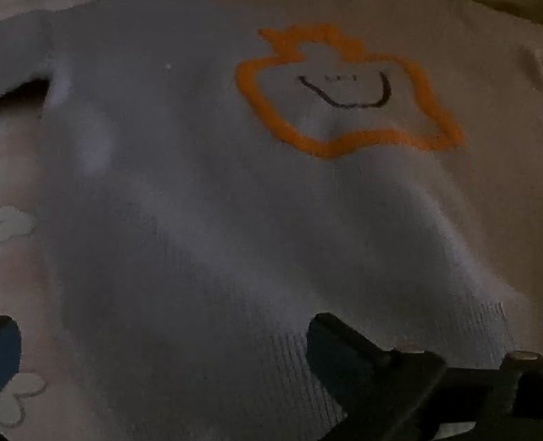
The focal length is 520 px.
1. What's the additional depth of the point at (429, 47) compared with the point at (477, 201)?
Around 5.1 inches deeper.
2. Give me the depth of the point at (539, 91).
About 14.6 inches from the camera.
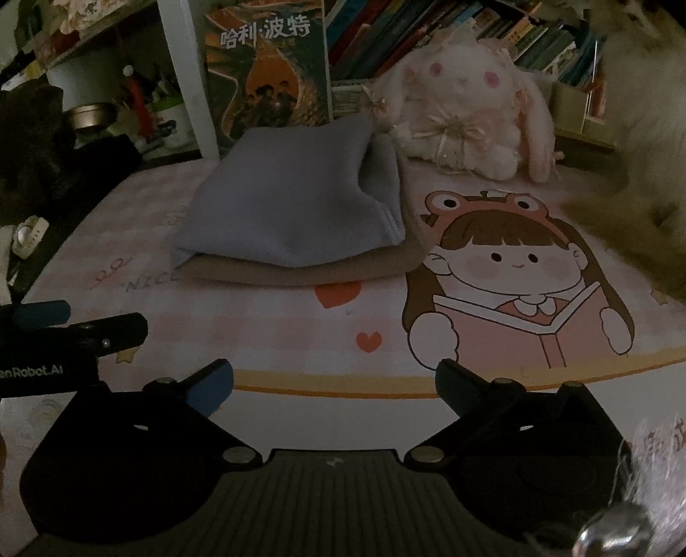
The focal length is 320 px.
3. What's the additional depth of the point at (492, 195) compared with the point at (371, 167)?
Around 2.1 inches deeper.
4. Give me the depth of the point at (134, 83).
About 14.9 inches from the camera.
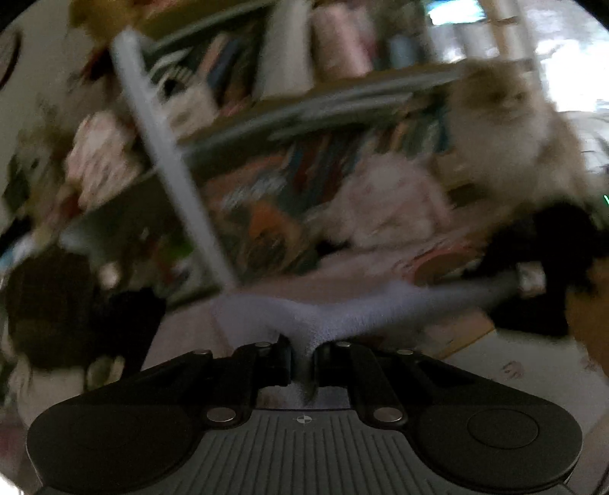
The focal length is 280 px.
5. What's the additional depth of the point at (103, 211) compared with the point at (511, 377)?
Around 17.2 inches deeper.
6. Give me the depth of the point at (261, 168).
About 19.3 inches from the camera.
